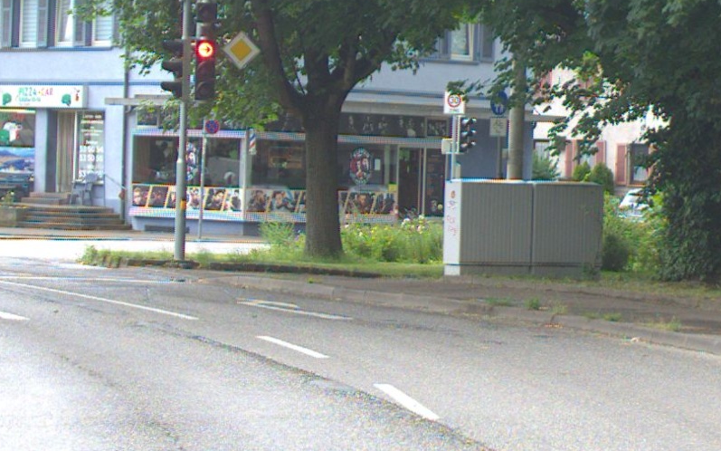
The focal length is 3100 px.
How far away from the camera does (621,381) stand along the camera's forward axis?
22.2 m

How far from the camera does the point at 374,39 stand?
49.3 meters

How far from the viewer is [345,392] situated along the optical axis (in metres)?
21.0

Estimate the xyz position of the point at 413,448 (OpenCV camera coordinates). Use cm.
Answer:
(29, 122, 1702)

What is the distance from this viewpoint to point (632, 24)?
31322 millimetres

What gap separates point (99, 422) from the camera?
18.1 meters

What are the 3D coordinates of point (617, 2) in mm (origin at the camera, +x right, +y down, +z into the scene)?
(2580, -2230, 31121)

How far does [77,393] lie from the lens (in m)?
20.3

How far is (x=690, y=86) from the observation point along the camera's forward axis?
35.3m

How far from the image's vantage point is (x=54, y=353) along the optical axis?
2434cm

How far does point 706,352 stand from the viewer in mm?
25573

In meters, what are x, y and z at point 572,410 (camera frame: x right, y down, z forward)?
(1.32, 1.15, 19.34)
